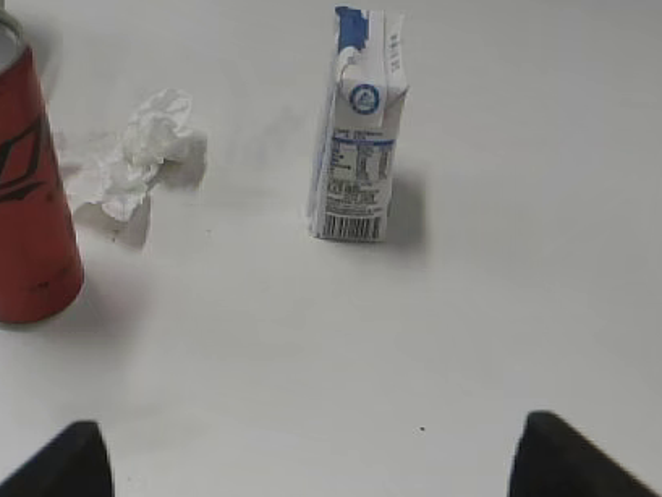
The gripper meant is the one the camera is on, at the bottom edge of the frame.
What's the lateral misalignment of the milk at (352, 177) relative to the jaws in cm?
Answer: About 2.2 centimetres right.
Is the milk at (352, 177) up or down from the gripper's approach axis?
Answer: It's down.
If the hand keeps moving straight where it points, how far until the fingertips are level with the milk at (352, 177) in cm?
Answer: About 28.9 centimetres.
